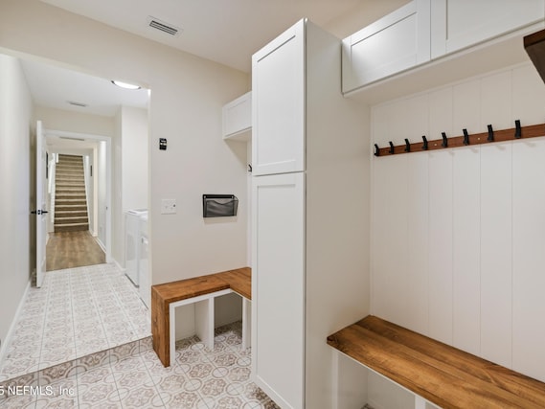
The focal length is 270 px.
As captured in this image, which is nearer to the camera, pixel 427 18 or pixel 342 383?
pixel 427 18

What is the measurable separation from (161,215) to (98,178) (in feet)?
18.0

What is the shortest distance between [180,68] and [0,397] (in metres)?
2.68

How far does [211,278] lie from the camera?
2.54m

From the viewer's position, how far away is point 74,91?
3440 mm

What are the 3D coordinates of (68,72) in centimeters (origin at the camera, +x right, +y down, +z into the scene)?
(-219, -142, 295)

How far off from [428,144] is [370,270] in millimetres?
849

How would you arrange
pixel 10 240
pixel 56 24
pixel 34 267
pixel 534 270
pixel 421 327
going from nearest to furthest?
pixel 534 270
pixel 421 327
pixel 56 24
pixel 10 240
pixel 34 267

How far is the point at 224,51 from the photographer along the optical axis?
2433 mm

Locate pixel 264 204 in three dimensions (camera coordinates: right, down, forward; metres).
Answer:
(-0.05, 0.00, 1.64)

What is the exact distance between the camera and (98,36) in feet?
6.71

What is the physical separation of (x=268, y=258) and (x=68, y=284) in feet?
11.5

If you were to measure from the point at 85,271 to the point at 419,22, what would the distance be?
5.04 metres

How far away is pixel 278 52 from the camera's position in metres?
1.51

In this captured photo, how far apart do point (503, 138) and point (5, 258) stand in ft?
11.0

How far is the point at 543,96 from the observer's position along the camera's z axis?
112 centimetres

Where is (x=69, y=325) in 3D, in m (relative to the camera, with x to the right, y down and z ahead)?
(-1.90, 1.13, 2.57)

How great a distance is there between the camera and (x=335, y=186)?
4.96 ft

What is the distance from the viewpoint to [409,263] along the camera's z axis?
1589 millimetres

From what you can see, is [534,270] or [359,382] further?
[359,382]

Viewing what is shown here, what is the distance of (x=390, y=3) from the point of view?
1.66 m

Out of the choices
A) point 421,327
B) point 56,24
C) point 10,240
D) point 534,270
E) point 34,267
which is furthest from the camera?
point 34,267

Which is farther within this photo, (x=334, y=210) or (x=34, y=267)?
(x=34, y=267)
